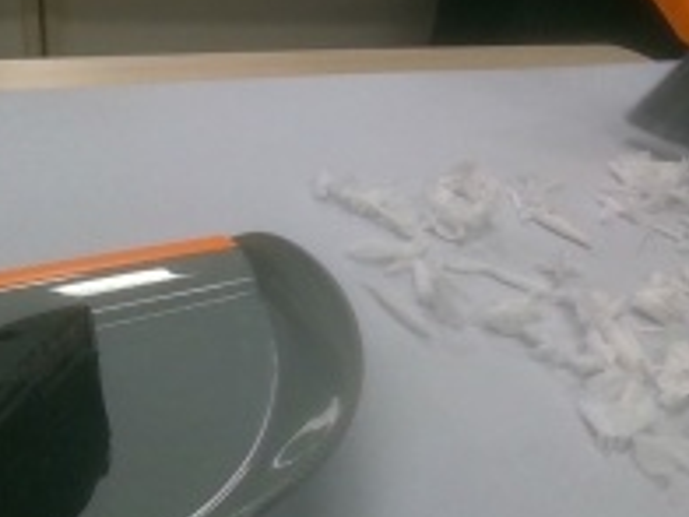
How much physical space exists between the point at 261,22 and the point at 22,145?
1378 mm

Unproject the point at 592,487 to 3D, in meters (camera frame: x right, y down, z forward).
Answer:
(0.075, 0.069, 0.225)

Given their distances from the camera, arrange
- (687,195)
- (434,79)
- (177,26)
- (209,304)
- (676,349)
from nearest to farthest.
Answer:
1. (209,304)
2. (676,349)
3. (687,195)
4. (434,79)
5. (177,26)

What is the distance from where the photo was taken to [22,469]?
0.074 metres

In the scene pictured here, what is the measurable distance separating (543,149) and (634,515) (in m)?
0.267

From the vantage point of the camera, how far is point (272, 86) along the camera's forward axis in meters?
0.454

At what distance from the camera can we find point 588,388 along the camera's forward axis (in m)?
0.264

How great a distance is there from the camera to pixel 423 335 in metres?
0.276

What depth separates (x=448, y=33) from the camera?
1728 millimetres

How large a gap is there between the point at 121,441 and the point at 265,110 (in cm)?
25.2

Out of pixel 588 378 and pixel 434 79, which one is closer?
pixel 588 378

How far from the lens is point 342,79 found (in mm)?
482

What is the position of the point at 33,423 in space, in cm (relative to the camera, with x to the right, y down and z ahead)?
(-3.1, 1.6, 7.6)

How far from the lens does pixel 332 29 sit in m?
1.729

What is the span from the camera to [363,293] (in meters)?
0.293

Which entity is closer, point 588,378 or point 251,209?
point 588,378

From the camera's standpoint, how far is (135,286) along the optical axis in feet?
0.867

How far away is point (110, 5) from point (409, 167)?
127.0 cm

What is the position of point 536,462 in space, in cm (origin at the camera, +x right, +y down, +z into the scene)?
(5.9, 6.3, 23.1)

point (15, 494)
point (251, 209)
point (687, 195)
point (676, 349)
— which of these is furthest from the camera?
point (687, 195)

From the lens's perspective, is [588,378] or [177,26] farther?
[177,26]

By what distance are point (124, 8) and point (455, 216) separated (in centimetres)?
132.6

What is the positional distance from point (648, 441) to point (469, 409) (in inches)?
2.38
